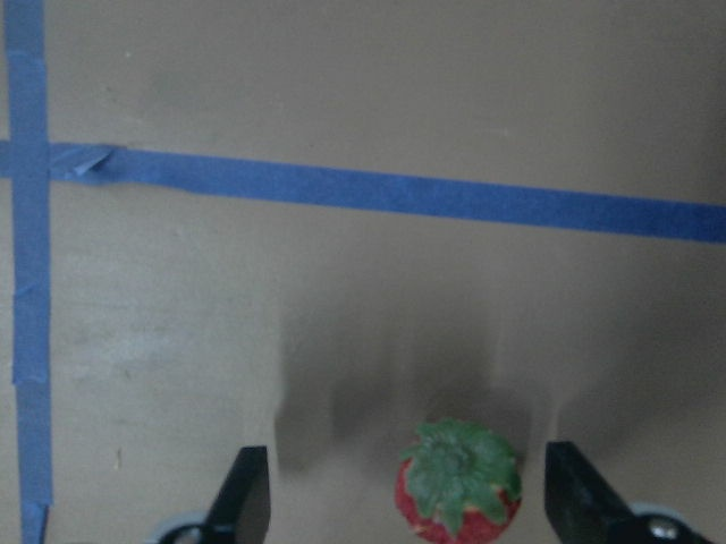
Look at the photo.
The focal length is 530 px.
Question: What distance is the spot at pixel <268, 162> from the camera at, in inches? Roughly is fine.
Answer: About 5 in from the camera.

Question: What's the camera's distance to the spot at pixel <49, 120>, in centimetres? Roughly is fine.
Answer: I'd say 14 cm.

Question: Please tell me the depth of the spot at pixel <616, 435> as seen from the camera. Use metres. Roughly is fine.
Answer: That's 0.15 m.

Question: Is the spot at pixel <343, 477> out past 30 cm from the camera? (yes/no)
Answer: no

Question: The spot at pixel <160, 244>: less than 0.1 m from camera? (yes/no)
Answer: no

